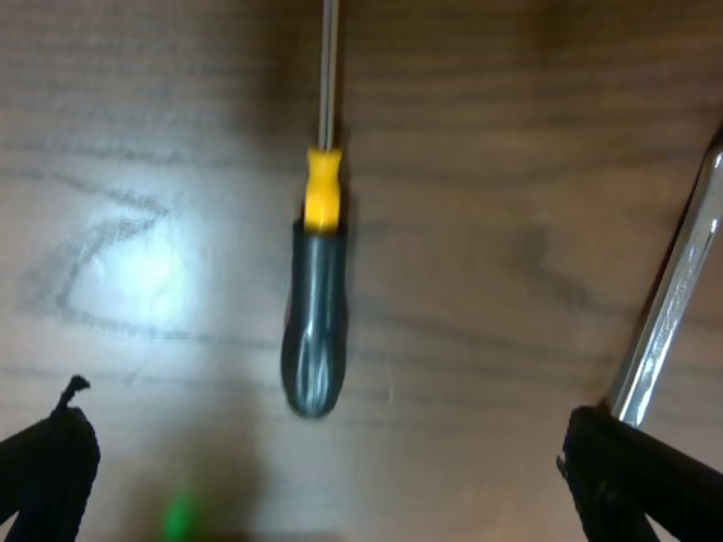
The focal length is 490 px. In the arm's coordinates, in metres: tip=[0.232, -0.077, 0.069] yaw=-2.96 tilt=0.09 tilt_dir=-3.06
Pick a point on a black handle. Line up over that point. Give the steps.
Black handle: pixel (315, 339)
Spot straight below the gripper: (307, 286)
Gap right in the image ≈ 0.002 m
Gap up in the image ≈ -0.020 m
Image right, in the arm's axes = (cos(yaw), sin(yaw)) = (cos(-2.96), sin(-2.96)) = (-0.984, -0.181)
Image up, in the arm's axes = (-sin(yaw), cos(yaw)) = (0.181, -0.984)
Move = gap right × image right + gap up × image up = 0.002 × (-0.984, -0.181) + (-0.020) × (0.181, -0.984) = (-0.006, 0.019) m
Goal = tip + move = (0.232, -0.077) + (-0.006, 0.019) = (0.226, -0.058) m
Distance to move = √((-0.006)² + 0.019²) = 0.01992 m
Lined up already (within 0.02 m)? 0.01992 < 0.02, so yes
